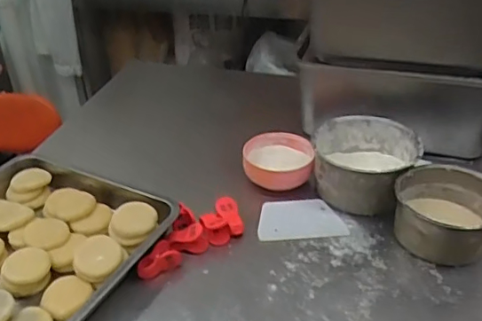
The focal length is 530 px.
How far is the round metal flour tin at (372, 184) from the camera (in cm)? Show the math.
Edges: (314, 162), (423, 162)
Real size ~ 16.3 cm
Size in pixels = 423 - 314 = 109 px
Distance from the camera = focal length * real size / size in pixels = 530 * 16.3 / 109 = 79.3 cm
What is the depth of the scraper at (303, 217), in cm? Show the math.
Edges: (256, 231), (347, 225)
Real size ~ 13.2 cm
Size in pixels = sqrt((347 - 256)**2 + (231 - 225)**2) = 91 px
Distance from the camera = focal length * real size / size in pixels = 530 * 13.2 / 91 = 76.9 cm
